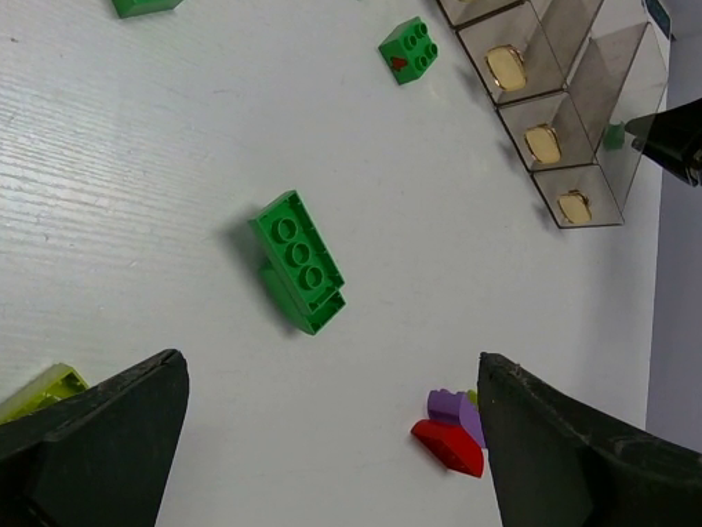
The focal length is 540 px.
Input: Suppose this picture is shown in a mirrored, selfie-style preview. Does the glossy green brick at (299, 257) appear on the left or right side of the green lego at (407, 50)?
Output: Right.
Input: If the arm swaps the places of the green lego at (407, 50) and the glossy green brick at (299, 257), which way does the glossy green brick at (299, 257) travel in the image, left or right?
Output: Right.
